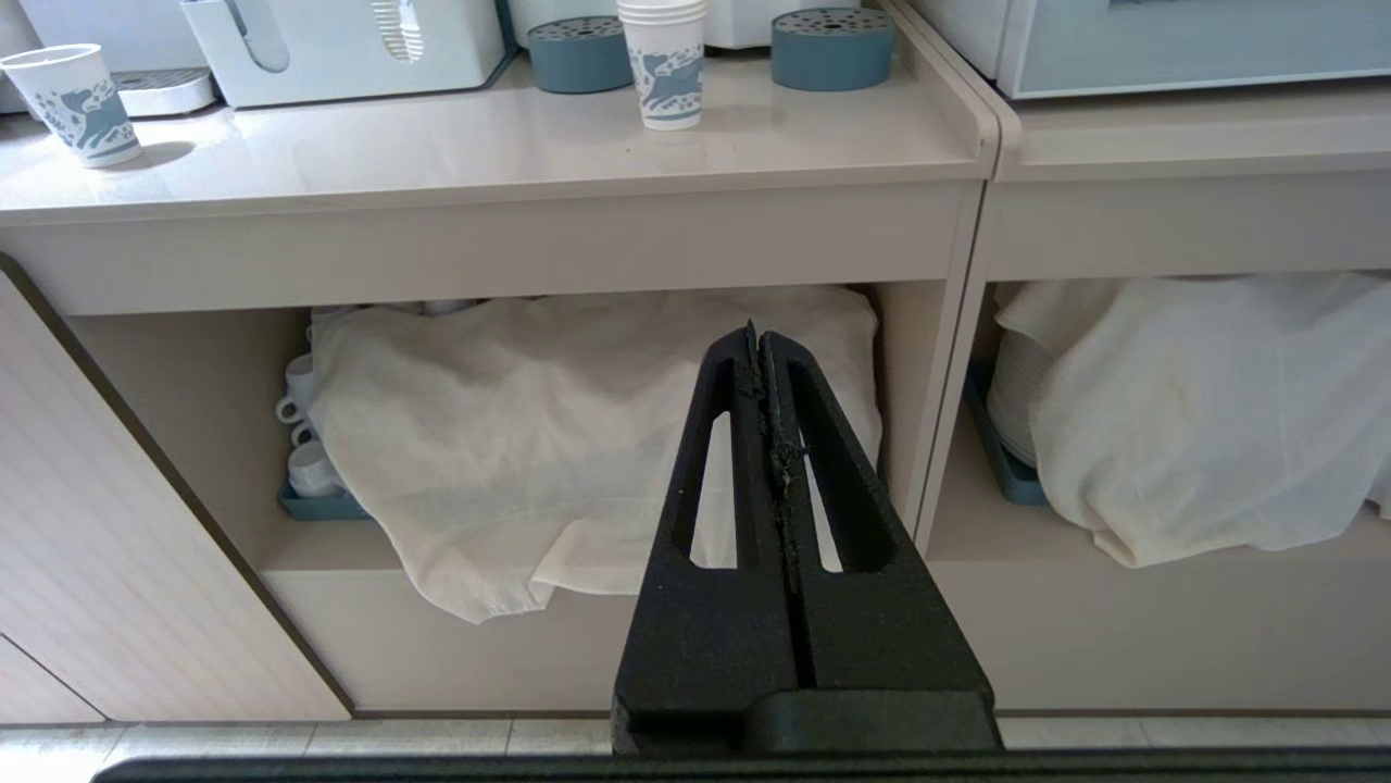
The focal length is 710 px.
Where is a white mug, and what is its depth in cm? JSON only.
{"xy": [316, 482], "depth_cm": 91.8}
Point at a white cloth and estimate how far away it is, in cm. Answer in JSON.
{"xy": [500, 409], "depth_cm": 84.1}
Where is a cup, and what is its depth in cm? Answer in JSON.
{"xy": [60, 74], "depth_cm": 58.6}
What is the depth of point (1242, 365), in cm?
75.1
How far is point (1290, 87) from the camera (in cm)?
61.1
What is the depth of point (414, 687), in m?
1.06
